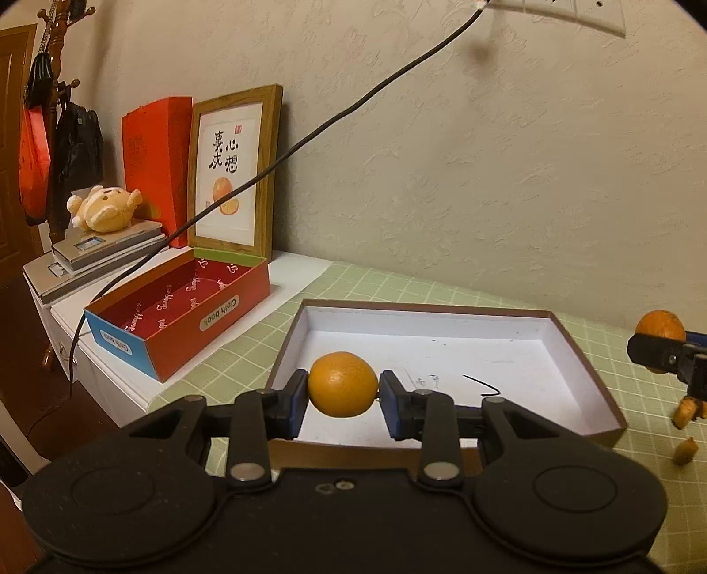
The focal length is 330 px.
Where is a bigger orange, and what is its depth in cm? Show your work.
Position in the image: (342, 385)
Opposite edges: (343, 351), (343, 417)
Span in pixels = 417 − 351 = 66 px
Actual span ≈ 2.9 cm
Depth = focal length × actual span / span in pixels = 330 × 2.9 / 66 = 14.5 cm
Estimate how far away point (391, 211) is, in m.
0.547
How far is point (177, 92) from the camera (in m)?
0.630
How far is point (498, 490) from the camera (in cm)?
5.1
